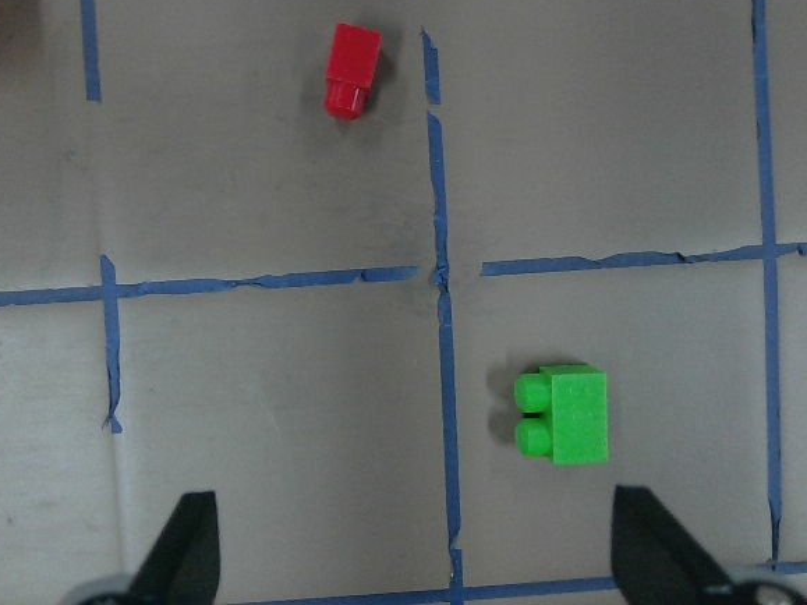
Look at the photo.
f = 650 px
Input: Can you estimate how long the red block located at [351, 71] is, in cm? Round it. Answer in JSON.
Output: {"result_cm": 6}
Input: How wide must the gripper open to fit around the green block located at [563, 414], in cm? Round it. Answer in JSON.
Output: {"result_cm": 6}
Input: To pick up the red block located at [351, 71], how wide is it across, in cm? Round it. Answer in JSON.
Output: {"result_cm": 3}
